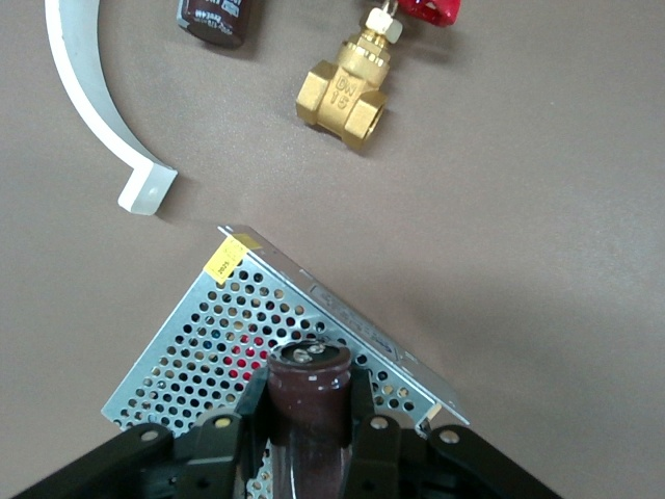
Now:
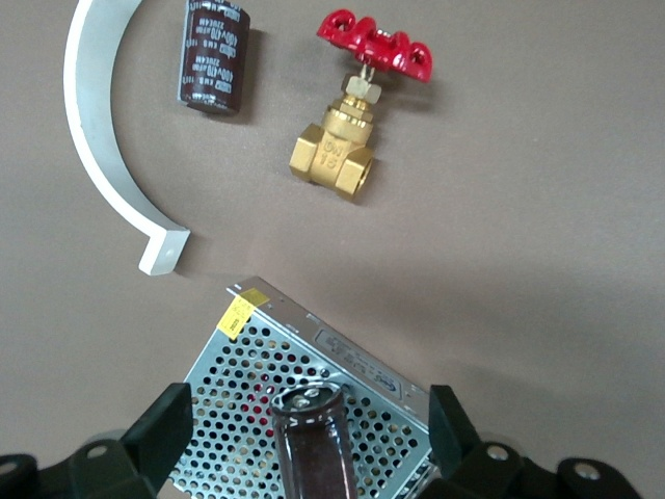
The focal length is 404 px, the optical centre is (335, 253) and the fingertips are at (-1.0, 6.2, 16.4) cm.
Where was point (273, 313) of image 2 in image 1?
[267, 259]
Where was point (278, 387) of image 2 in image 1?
[267, 339]
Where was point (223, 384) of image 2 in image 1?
[206, 333]
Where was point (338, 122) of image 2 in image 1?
[354, 57]
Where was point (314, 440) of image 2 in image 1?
[313, 400]
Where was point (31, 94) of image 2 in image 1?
out of view
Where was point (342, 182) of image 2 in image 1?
[352, 124]
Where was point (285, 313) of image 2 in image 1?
[278, 263]
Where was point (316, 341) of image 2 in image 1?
[311, 293]
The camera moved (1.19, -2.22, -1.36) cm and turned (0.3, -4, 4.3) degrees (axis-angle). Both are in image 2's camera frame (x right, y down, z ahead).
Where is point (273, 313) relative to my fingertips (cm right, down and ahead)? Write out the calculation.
In image 1: (267, 259)
Lens distortion: small
Corrected for the turn = (267, 259) rotated by (-0.3, 4, -4.3) degrees = (296, 265)
Parallax in y = 265 - 313 = -48 px
Pixels from centre = 265 - 253 = 12 px
Depth = (focal length · move down - pixels from centre · move ahead) / parallax = (404 · (-2.22) - 12 · (-1.36)) / (-48) = (-896.88 - (-16.32)) / (-48) = -880.56 / (-48) = 18.3 cm
Right of the camera = (x - centre x) · depth / focal length = (273 - 335) · 18.3 / 404 = -2.8 cm
Down from the camera = (y - centre y) · depth / focal length = (313 - 253) · 18.3 / 404 = 2.7 cm
Offset = (right, down, depth) - fingertips = (-2.8, 2.7, 18.3) - (-1.0, 6.2, 16.4) = (-1.8, -3.5, 1.9) cm
Between the fingers? no
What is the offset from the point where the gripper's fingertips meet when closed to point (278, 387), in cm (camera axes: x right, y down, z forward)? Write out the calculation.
In image 1: (267, 339)
Lens distortion: small
Corrected for the turn = (267, 339) rotated by (-0.3, 4, -4.3) degrees = (302, 344)
Parallax in y = 344 - 387 = -43 px
Pixels from centre = 344 - 253 = 91 px
Depth = (focal length · move down - pixels from centre · move ahead) / parallax = (404 · (-2.22) - 91 · (-1.36)) / (-43) = (-896.88 - (-123.76)) / (-43) = -773.12 / (-43) = 18.0 cm
Right of the camera = (x - centre x) · depth / focal length = (278 - 335) · 18.0 / 404 = -2.5 cm
Down from the camera = (y - centre y) · depth / focal length = (387 - 253) · 18.0 / 404 = 6.0 cm
Offset = (right, down, depth) - fingertips = (-2.5, 6.0, 18.0) - (-1.0, 6.2, 16.4) = (-1.5, -0.2, 1.6) cm
Between the fingers? no
